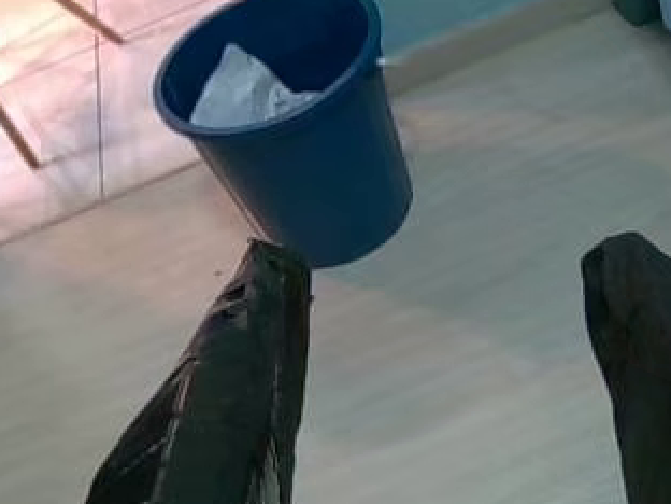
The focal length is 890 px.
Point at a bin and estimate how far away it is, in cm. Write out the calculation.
Position in the image: (315, 175)
Opposite edges: (196, 146), (388, 110)
Span in pixels = sqrt((388 - 196)^2 + (146 - 110)^2) = 195 px
Actual span ≈ 22.9 cm
Distance = focal length * actual span / span in pixels = 890 * 22.9 / 195 = 104.5 cm
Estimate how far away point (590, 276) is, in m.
0.106
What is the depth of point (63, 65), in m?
1.672
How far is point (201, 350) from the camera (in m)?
0.080
